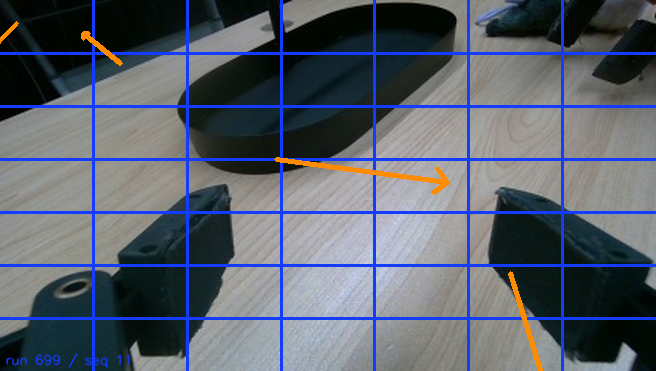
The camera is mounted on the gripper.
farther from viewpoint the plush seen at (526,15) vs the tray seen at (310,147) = the plush
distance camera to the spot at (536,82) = 272 millimetres
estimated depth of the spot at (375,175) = 211 millimetres
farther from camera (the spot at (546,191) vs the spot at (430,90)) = the spot at (430,90)
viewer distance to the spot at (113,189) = 237 millimetres
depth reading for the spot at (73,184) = 249 millimetres
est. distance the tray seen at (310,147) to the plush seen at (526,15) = 277 millimetres
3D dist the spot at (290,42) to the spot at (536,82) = 240 millimetres
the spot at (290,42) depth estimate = 363 millimetres
